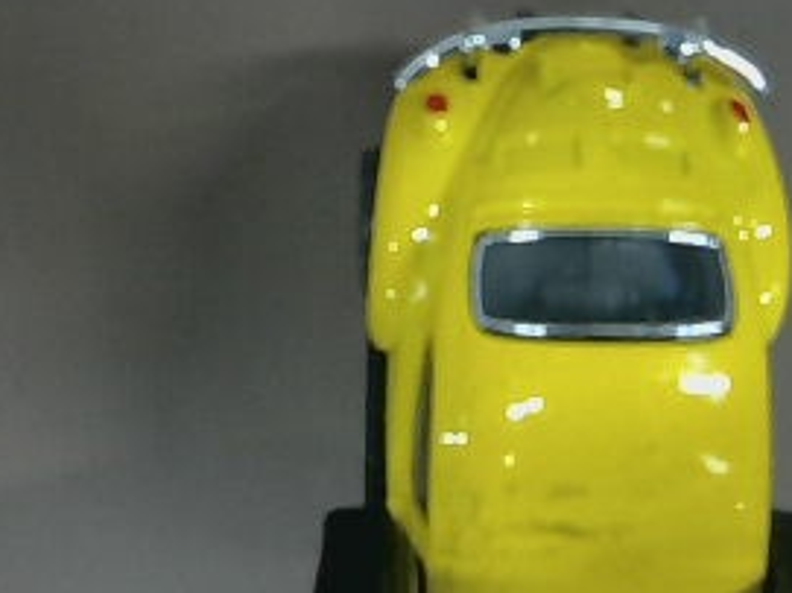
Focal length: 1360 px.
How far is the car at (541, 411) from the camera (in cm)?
13.7
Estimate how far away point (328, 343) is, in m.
0.190
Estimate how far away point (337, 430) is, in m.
0.193
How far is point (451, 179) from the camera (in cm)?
14.1
